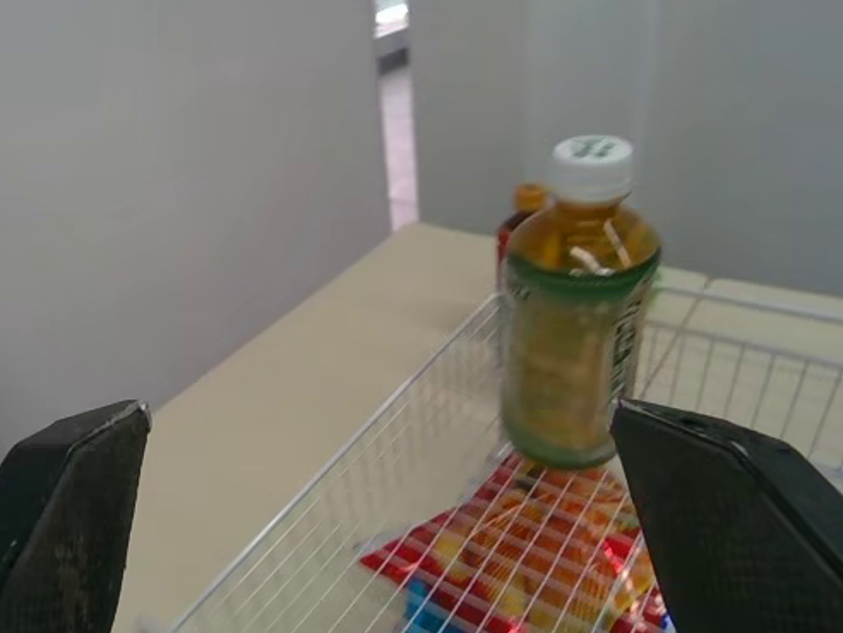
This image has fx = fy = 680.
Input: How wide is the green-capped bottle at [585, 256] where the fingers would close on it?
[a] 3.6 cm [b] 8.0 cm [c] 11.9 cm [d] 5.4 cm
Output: d
